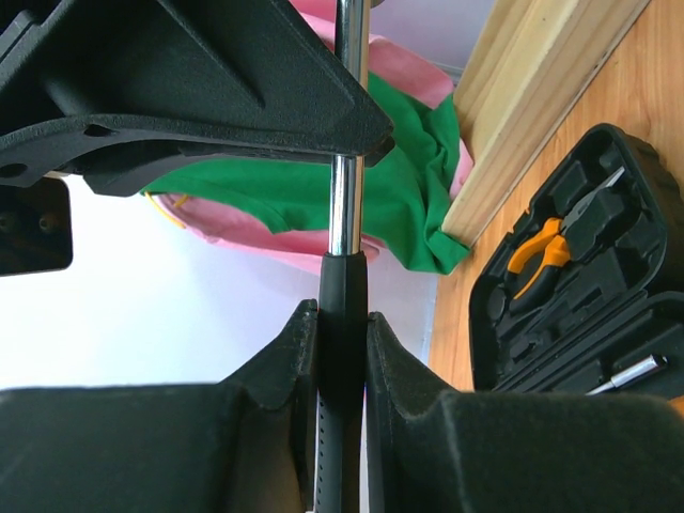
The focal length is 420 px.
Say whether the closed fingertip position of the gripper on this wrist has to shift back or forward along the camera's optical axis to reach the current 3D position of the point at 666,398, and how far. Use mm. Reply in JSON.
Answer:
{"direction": "forward", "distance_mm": 74}

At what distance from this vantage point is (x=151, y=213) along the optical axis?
2.293ft

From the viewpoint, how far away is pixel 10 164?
0.121m

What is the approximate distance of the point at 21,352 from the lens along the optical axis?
2.023 feet

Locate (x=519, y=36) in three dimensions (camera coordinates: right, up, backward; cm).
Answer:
(23.3, 30.4, -56.1)

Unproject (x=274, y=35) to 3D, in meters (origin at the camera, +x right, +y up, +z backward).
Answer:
(-0.020, 0.061, -0.112)

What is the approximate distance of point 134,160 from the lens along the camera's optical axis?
155mm

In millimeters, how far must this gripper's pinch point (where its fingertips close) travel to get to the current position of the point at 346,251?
31

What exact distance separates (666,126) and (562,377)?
0.188 meters

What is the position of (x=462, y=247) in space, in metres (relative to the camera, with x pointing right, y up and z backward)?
(0.155, 0.018, -0.570)

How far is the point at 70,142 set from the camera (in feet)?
0.389

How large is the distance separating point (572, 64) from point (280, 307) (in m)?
0.524

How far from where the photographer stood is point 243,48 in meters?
0.114

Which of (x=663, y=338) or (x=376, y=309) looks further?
(x=376, y=309)

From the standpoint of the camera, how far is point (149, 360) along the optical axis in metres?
0.647

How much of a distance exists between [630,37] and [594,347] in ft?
0.855

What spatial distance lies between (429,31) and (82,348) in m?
0.791

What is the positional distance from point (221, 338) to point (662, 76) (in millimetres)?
629

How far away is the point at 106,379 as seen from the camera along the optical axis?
63.0 centimetres

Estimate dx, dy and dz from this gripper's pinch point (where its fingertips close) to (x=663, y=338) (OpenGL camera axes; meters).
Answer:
(0.178, -0.025, -0.083)

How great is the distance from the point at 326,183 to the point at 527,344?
33.2 cm

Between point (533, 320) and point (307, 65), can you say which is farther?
point (533, 320)

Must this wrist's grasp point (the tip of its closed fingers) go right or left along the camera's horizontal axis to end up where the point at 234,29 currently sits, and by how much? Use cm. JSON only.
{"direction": "left", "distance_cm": 3.0}

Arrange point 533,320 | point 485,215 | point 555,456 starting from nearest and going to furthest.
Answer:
point 555,456 → point 533,320 → point 485,215

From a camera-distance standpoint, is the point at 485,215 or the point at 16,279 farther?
the point at 16,279

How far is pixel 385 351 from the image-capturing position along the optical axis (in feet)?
0.321

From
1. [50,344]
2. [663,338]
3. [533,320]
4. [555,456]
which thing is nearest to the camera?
[555,456]
